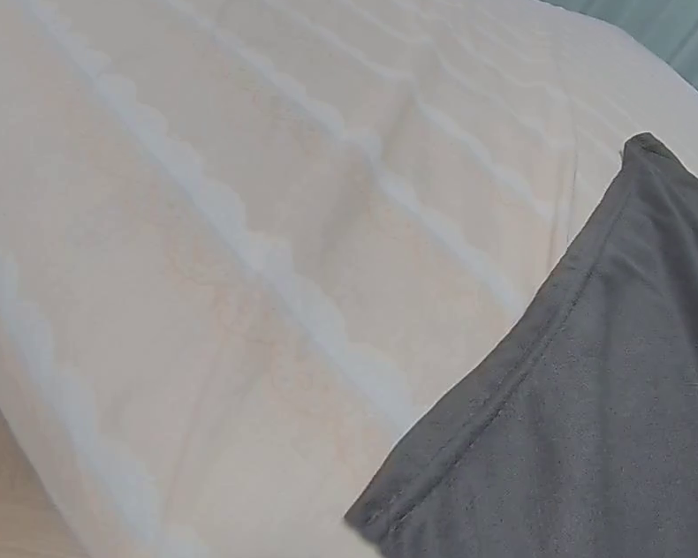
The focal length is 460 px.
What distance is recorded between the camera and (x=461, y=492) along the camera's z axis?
0.116 meters

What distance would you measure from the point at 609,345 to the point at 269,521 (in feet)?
0.480

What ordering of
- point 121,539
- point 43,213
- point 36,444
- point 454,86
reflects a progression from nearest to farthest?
1. point 121,539
2. point 36,444
3. point 43,213
4. point 454,86

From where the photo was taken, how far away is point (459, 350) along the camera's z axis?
15.7 centimetres

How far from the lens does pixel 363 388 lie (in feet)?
0.449

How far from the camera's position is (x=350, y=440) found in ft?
0.412

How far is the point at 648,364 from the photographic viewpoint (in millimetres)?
168

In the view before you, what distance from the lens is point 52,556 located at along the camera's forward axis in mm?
398

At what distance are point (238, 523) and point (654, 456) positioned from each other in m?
0.145

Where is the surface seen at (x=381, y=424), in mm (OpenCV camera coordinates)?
(9, 43, 131)

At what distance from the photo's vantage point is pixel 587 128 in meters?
0.347

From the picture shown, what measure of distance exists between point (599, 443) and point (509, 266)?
3.48 inches

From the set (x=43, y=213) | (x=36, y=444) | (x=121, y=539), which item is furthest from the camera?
(x=43, y=213)

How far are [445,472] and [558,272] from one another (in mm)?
114

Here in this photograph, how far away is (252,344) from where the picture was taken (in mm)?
138

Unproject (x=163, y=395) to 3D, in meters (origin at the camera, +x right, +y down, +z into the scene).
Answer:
(-0.053, 0.031, 0.124)

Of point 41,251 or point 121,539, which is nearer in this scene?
point 121,539

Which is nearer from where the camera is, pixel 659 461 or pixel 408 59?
pixel 659 461

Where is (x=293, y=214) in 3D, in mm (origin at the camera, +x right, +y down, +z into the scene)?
(-21, -24, 176)

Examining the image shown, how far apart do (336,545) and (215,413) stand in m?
0.048

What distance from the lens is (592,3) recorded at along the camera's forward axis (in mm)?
1388

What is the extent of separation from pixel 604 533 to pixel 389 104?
0.233 meters
